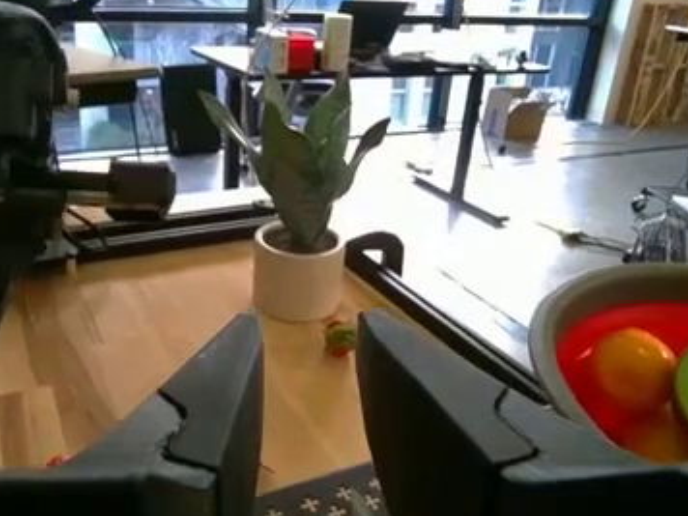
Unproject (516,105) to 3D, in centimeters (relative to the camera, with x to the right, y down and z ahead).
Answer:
(120.8, -109.3, 459.2)

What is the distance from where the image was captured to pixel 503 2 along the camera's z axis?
15.450 ft

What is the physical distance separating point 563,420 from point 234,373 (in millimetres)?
38

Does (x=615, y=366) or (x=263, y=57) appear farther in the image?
(x=263, y=57)

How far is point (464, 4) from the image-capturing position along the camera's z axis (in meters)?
4.54

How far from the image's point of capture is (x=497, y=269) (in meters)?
2.84

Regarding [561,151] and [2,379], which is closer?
[2,379]

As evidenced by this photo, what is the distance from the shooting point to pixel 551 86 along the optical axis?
5255 millimetres

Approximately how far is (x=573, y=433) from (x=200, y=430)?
0.04m

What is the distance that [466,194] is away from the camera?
3719 millimetres

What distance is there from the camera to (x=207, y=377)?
7.7 centimetres

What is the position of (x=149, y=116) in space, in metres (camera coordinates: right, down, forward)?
(-1.125, -0.816, 3.462)

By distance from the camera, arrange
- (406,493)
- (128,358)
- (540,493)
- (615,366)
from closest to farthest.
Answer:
(540,493), (406,493), (615,366), (128,358)

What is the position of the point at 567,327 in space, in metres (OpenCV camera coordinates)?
(0.088, 0.027, 0.265)

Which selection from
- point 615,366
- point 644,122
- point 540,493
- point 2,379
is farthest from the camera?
point 644,122

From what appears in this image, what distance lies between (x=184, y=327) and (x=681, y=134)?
18.478 ft

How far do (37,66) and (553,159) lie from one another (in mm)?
4657

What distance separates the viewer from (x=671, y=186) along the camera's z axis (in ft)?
13.45

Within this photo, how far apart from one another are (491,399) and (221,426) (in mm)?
31

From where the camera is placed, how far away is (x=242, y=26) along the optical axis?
3.72 meters

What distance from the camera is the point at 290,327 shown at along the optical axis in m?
0.63

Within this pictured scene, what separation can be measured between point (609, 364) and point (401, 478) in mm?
199

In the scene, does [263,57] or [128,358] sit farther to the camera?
[263,57]
